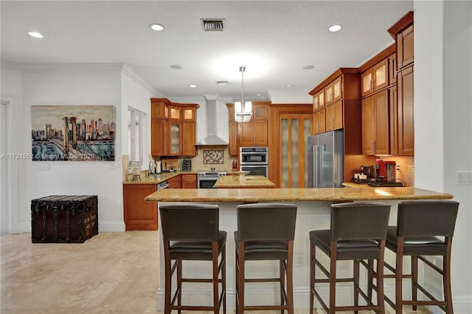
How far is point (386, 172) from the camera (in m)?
3.63
